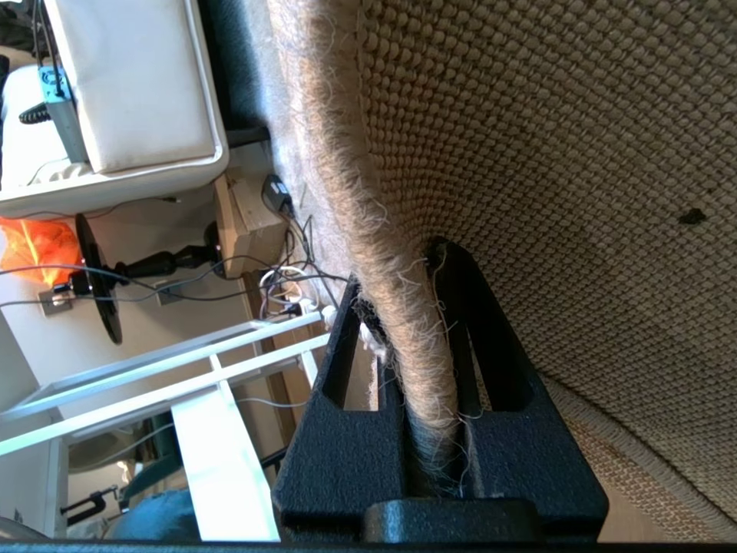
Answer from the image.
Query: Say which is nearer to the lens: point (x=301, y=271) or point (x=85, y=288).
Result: point (x=301, y=271)
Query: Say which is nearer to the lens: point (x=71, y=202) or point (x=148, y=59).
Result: point (x=148, y=59)
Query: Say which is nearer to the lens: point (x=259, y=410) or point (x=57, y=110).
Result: point (x=57, y=110)
